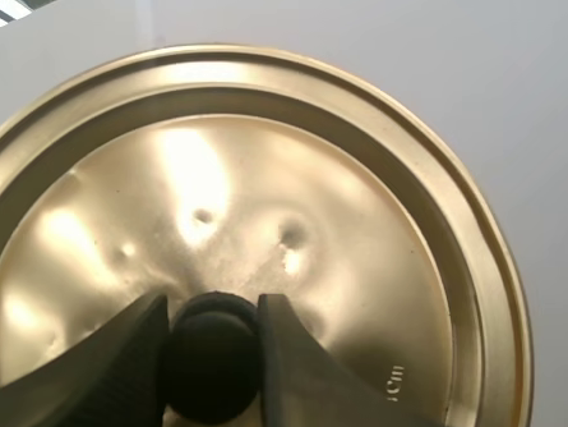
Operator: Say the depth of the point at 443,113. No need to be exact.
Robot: 386 millimeters
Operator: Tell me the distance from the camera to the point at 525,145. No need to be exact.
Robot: 401 millimeters
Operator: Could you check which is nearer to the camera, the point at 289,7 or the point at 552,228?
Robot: The point at 289,7
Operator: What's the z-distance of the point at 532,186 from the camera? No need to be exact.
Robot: 409 millimeters
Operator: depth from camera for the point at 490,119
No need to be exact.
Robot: 393 millimeters
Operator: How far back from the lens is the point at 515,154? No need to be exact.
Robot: 401 millimeters
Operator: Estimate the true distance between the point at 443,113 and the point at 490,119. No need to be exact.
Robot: 40 millimeters
